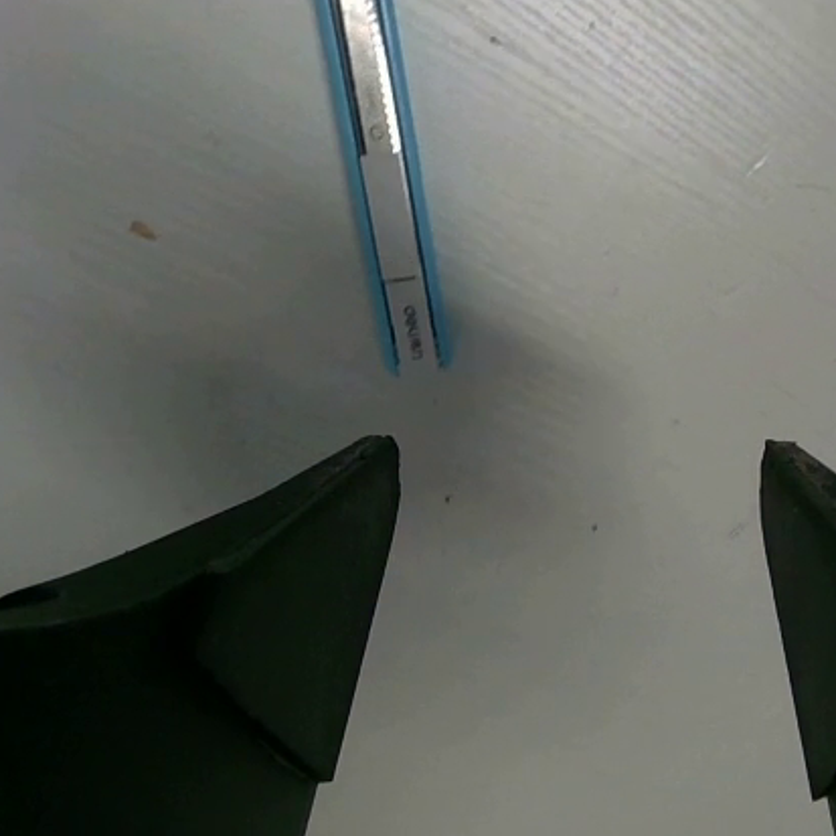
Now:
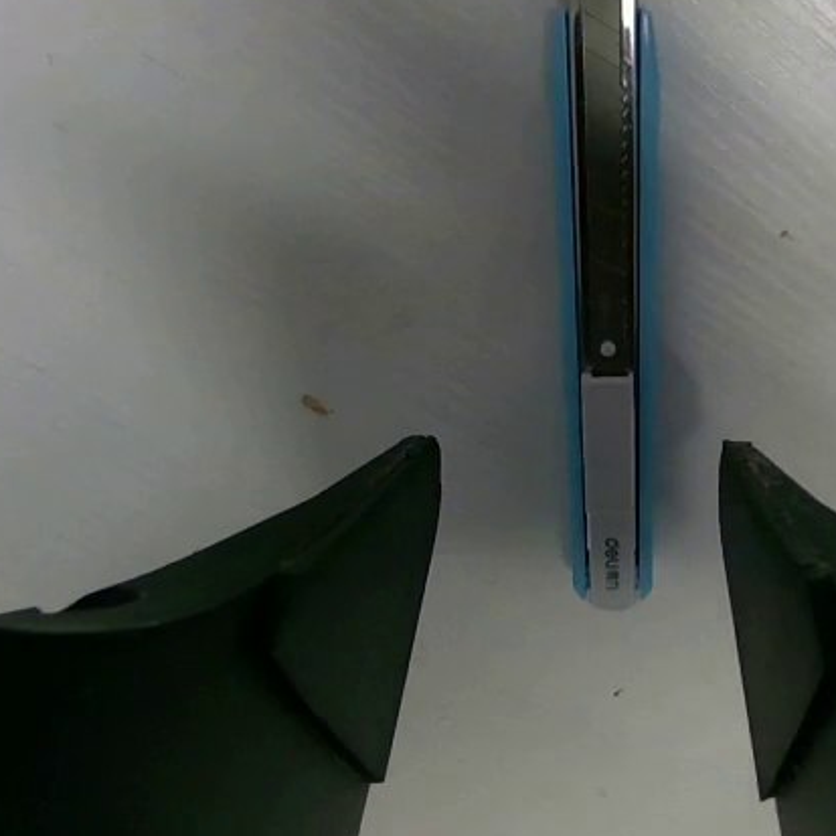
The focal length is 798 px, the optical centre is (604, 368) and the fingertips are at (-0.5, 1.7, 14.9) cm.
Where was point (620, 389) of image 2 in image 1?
[390, 159]
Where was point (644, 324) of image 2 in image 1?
[407, 120]
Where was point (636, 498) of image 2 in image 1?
[422, 265]
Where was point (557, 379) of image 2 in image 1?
[345, 180]
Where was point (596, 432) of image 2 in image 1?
[378, 204]
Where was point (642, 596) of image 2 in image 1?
[445, 364]
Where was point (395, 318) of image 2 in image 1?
[207, 142]
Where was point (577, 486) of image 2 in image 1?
[374, 263]
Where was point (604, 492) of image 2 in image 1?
[394, 261]
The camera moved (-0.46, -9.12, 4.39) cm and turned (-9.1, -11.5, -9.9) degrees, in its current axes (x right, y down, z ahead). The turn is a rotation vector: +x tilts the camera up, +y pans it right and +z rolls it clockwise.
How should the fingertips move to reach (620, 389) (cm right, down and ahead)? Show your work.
Same point in image 1: (390, 159)
Lens distortion: small
With the camera's turn undone = (390, 159) rotated by (9.1, 11.5, 9.9) degrees = (598, 3)
Shift in y = 3 - 389 = -386 px
Pixels from centre = 3 - 368 = -365 px
Depth = (focal length · move down - pixels from centre · move ahead) / shift = (798 · (-9.12) - (-365) · 4.39) / (-386) = (-7277.76 - (-1602.35)) / (-386) = -5675.41 / (-386) = 14.7 cm
Right of the camera = (x - centre x) · depth / focal length = (620 - 604) · 14.7 / 798 = 0.3 cm
Down from the camera = (y - centre y) · depth / focal length = (389 - 368) · 14.7 / 798 = 0.4 cm
Offset = (right, down, depth) - fingertips = (0.3, 0.4, 14.7) - (-0.5, 1.7, 14.9) = (0.8, -1.3, -0.2) cm
Between the fingers? maybe
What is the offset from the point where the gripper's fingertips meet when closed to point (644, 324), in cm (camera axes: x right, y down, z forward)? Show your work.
Same point in image 1: (407, 120)
Lens distortion: small
With the camera's turn undone = (407, 120) rotated by (9.1, 11.5, 9.9) degrees = (621, -37)
Shift in y = -37 - 324 = -361 px
Pixels from centre = -37 - 368 = -405 px
Depth = (focal length · move down - pixels from centre · move ahead) / shift = (798 · (-9.12) - (-405) · 4.39) / (-361) = (-7277.76 - (-1777.95)) / (-361) = -5499.81 / (-361) = 15.2 cm
Right of the camera = (x - centre x) · depth / focal length = (644 - 604) · 15.2 / 798 = 0.8 cm
Down from the camera = (y - centre y) · depth / focal length = (324 - 368) · 15.2 / 798 = -0.8 cm
Offset = (right, down, depth) - fingertips = (0.8, -0.8, 15.2) - (-0.5, 1.7, 14.9) = (1.3, -2.5, 0.3) cm
Between the fingers? no
